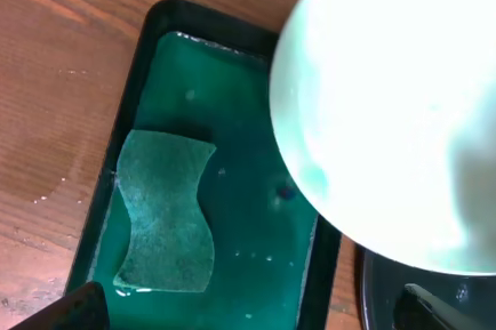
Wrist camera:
Should the jaws be shifted right to match up with the green sponge?

No

What's the sideways correction so the jaws line up with the dark green rectangular tray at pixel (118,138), in cm?

left by 10.4

